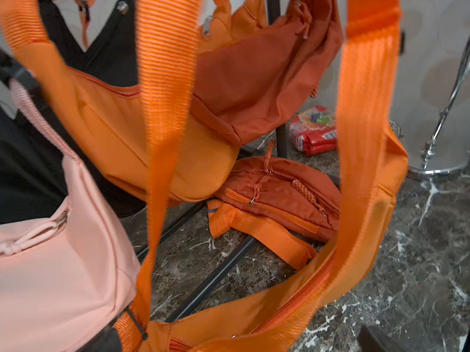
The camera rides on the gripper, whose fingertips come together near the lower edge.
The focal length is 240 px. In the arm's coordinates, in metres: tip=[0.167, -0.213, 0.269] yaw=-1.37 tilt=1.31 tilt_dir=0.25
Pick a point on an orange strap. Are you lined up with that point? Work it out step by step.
Orange strap: pixel (291, 249)
Going straight down, the gripper lands: below the picture
Offset right in the picture ≈ 0.047 m
Offset up in the picture ≈ 0.224 m
Picture right, in the arm's axes = (cos(yaw), sin(yaw)) = (cos(-1.37), sin(-1.37)) = (0.199, -0.980)
Picture up, in the arm's axes = (-sin(yaw), cos(yaw)) = (0.980, 0.199)
Move = offset right · picture right + offset up · picture up = 0.047 · (0.199, -0.980) + 0.224 · (0.980, 0.199) = (0.229, -0.001) m
Target = tip + move = (0.167, -0.213) + (0.229, -0.001) = (0.396, -0.214) m
Distance to move = √(0.229² + (-0.001)²) = 0.229 m
Lined up (within 0.02 m)? 0.229 ≥ 0.02, so no
